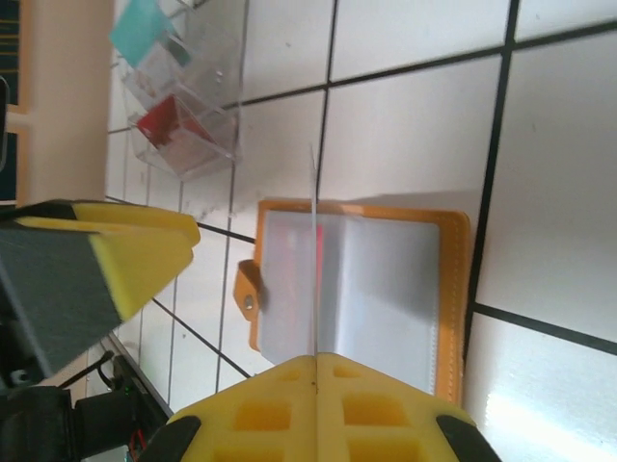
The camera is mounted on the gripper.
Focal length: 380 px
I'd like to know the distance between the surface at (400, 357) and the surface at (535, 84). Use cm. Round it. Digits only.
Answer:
12
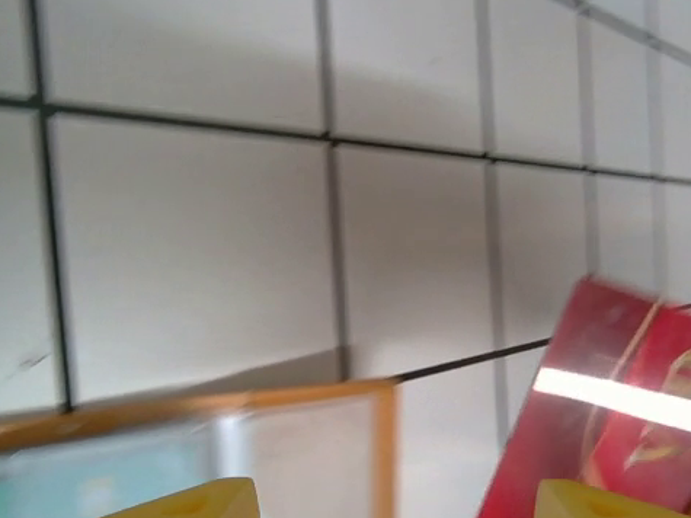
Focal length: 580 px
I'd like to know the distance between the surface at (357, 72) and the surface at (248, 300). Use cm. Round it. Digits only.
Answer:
10
